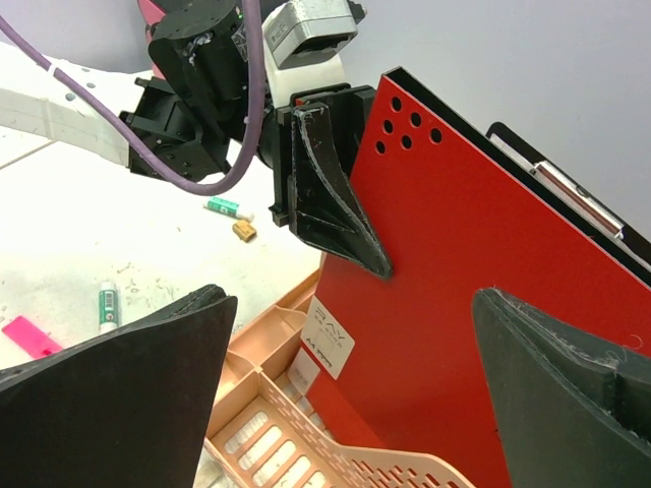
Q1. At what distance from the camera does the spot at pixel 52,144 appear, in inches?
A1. approximately 29.6 in

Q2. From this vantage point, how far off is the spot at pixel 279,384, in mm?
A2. approximately 540 mm

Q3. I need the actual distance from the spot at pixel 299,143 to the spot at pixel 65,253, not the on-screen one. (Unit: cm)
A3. approximately 49.5 cm

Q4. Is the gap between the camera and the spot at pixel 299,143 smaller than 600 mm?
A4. yes

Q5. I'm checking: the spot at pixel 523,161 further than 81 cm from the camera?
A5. no

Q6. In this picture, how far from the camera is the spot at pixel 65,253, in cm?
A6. approximately 63.7 cm

